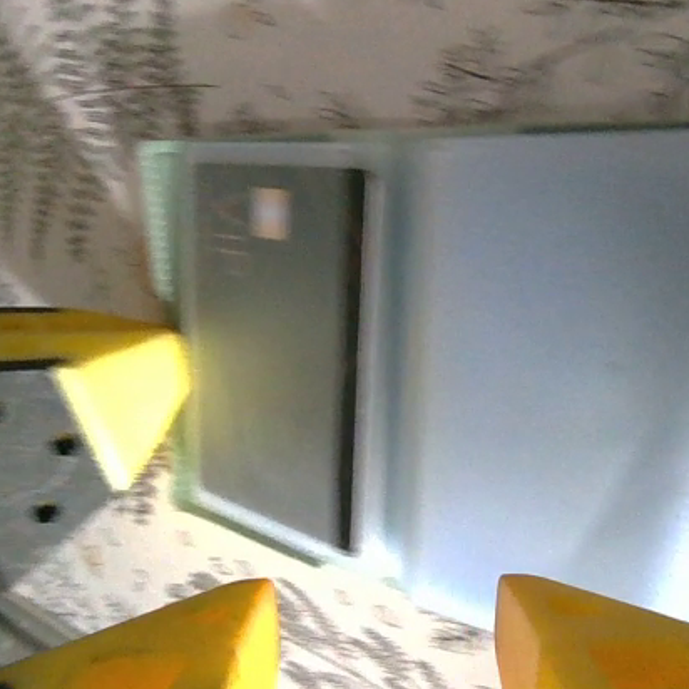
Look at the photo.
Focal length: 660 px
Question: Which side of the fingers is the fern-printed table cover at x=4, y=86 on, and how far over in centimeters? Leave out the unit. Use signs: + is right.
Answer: -12

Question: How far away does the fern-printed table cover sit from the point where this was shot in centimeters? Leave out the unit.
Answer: 21

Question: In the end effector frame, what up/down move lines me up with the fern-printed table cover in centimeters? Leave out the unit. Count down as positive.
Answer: -6

